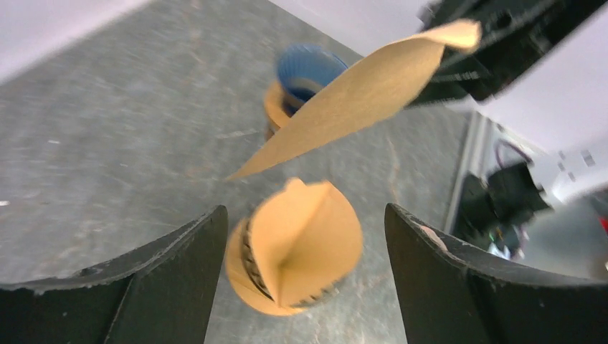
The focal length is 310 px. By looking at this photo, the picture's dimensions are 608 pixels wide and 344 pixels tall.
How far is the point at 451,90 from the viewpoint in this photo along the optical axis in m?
0.201

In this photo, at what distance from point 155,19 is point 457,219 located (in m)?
0.682

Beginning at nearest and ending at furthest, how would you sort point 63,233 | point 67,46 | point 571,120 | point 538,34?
1. point 538,34
2. point 63,233
3. point 67,46
4. point 571,120

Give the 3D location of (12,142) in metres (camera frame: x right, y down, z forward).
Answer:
(-0.396, -0.040, 0.410)

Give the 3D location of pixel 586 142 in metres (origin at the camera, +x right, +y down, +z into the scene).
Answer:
(0.383, -0.042, 0.424)

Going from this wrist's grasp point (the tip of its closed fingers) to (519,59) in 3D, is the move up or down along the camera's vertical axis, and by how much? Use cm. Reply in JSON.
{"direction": "up", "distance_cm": 8.3}

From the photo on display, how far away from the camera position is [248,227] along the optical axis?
26.9cm

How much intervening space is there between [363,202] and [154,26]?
20.16 inches

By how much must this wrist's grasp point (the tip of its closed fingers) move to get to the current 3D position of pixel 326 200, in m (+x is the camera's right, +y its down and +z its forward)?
(0.020, 0.009, 0.165)

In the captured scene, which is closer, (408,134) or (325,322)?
(325,322)

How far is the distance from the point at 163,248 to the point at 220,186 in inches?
15.14

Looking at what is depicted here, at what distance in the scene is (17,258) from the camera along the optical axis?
351 millimetres

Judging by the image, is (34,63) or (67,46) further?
(67,46)

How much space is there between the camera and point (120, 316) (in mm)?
64

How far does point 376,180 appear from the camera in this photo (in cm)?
55.9

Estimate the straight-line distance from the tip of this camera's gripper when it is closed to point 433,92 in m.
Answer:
0.118

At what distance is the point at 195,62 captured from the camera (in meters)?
0.570

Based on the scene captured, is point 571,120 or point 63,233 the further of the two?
point 571,120

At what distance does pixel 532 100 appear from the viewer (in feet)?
2.227

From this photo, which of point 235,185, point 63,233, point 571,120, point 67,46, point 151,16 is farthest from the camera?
point 571,120

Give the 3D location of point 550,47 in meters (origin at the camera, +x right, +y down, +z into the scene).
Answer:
(0.133, -0.069, 0.169)

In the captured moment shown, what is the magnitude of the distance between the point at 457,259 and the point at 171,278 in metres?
0.079

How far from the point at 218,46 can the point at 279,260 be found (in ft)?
1.523

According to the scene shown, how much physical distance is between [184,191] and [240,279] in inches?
7.53

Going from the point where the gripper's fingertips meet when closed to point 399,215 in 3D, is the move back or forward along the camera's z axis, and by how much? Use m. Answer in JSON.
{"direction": "back", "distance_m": 0.024}

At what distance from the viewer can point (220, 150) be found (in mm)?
495

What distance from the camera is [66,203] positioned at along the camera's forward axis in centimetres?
39.3
